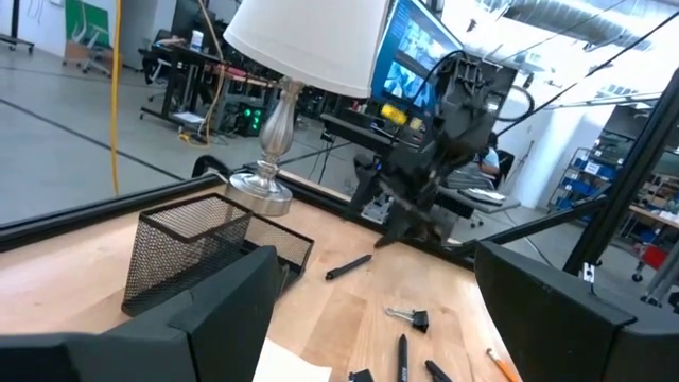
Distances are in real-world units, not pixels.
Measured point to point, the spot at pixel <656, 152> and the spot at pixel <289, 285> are 67 cm apart.
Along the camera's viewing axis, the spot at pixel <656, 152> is 60 cm out.
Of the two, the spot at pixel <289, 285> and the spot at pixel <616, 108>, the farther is the spot at pixel <616, 108>.
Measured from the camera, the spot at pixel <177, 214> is 33 cm away.
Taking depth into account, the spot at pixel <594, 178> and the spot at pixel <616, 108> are 90 cm apart.
